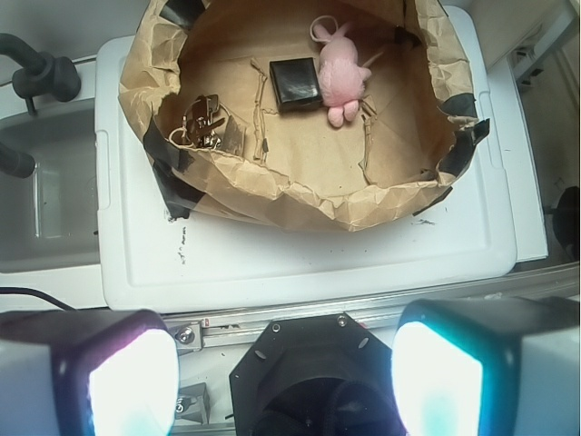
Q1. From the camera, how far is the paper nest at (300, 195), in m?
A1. 0.174 metres

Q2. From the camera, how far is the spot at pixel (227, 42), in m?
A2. 0.288 metres

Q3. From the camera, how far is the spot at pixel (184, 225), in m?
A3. 0.297 metres

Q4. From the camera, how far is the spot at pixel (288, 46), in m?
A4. 0.294 metres

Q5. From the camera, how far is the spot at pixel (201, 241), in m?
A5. 0.295 metres

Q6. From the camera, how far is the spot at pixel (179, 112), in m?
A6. 0.283 metres

